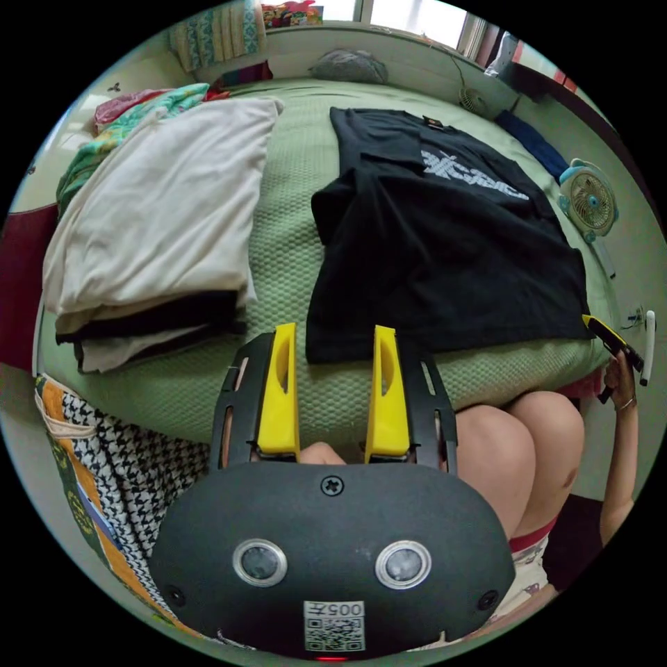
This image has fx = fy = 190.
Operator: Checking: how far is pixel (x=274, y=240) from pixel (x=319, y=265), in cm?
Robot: About 6.6 centimeters.
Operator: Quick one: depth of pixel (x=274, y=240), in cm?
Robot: About 20.9 centimeters.
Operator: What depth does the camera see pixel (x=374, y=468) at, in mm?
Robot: About 51 millimeters.
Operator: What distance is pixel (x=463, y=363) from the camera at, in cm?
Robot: About 20.2 centimeters.
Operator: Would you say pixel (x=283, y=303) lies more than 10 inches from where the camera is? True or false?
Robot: False.
